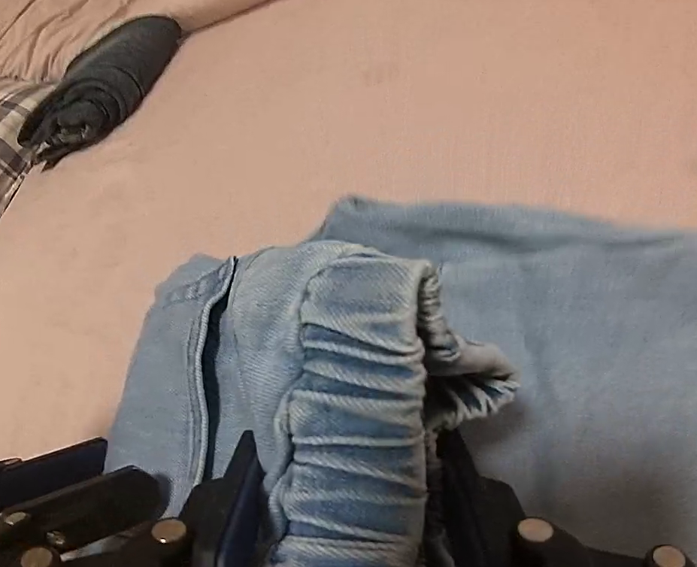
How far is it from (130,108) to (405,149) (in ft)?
1.368

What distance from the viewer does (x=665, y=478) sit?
11.5 cm

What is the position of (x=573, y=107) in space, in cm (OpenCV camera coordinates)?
(12.2, -9.9, 21.9)

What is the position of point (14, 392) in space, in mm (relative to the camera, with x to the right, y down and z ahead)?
(-276, 82, 298)

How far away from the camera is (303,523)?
0.271 feet

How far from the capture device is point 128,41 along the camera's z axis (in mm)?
493

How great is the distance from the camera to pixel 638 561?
0.202ft

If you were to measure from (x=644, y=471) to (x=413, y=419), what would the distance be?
0.314 feet

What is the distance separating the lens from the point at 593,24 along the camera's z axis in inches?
9.98

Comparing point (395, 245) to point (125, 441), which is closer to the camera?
point (125, 441)

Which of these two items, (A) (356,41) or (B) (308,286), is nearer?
(B) (308,286)

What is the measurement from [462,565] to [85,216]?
0.443 m

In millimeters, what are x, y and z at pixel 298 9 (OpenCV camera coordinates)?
(-58, -318, 462)

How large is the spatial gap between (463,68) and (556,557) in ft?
0.938

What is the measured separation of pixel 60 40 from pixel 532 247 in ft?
3.070

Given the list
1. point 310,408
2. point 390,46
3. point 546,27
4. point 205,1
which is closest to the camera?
point 310,408

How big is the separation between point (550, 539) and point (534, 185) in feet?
0.562

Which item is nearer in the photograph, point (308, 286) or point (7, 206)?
point (308, 286)

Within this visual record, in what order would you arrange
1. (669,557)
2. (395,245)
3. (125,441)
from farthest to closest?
(395,245), (125,441), (669,557)

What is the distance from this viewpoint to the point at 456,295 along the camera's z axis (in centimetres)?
17.9

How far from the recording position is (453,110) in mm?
254

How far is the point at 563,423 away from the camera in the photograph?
14.0 cm

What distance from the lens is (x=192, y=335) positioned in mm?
133
